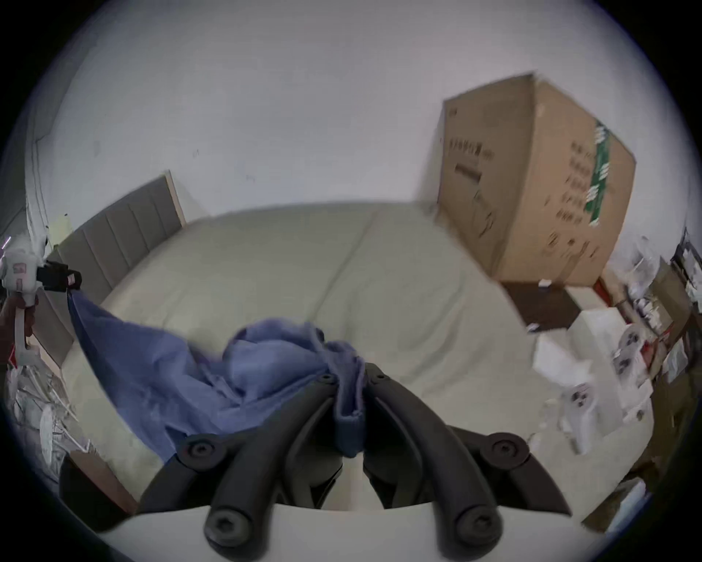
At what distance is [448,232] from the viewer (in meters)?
0.658

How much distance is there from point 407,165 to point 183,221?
135.8 centimetres

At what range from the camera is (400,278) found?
472 millimetres

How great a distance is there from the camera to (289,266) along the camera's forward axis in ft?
1.749

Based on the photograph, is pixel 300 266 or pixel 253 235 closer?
pixel 300 266

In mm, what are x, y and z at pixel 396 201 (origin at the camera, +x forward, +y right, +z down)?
(918, 216, -375)

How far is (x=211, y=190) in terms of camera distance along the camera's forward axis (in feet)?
3.060

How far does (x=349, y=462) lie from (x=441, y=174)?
1.030 meters

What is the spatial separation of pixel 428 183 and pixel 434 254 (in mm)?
517

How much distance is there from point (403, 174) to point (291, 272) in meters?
0.702

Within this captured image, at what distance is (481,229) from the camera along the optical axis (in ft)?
1.655

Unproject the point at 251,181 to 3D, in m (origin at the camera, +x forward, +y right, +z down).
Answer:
(0.908, -0.508, -0.512)

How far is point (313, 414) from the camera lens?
6.8 cm

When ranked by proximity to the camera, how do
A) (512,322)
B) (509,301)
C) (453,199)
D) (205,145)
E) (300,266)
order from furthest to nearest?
(205,145) > (453,199) > (300,266) > (509,301) > (512,322)

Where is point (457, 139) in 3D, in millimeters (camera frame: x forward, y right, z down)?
(583, 394, -522)

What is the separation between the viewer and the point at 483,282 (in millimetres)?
448

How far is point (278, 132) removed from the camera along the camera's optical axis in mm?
756

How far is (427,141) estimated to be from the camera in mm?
746

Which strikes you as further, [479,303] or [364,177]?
[364,177]

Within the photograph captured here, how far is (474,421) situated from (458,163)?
0.777 meters

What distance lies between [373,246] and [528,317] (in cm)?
44.9

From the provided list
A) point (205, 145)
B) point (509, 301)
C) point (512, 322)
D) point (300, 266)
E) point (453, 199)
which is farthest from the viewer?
point (205, 145)
